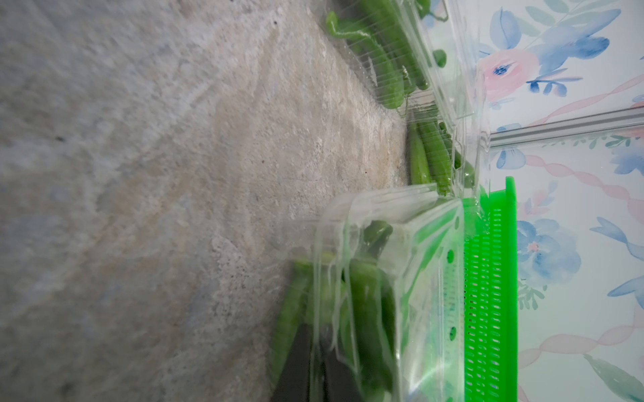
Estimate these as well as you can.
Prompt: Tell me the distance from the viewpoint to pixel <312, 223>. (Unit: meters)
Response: 0.147 m.

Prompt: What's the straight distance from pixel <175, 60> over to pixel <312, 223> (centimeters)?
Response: 10.2 cm

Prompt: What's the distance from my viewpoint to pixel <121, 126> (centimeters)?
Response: 7.6 cm or so.

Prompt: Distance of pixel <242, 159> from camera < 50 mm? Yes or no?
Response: no

